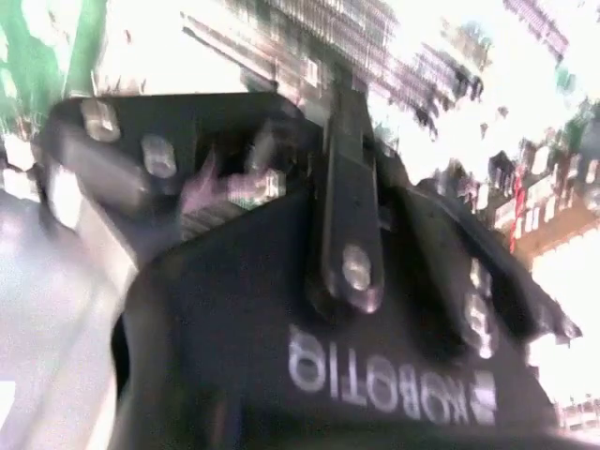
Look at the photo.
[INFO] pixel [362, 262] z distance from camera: 0.07m.
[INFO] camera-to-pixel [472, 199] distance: 0.18m.
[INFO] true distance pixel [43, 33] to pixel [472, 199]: 0.19m.
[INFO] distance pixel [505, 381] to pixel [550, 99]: 0.13m.
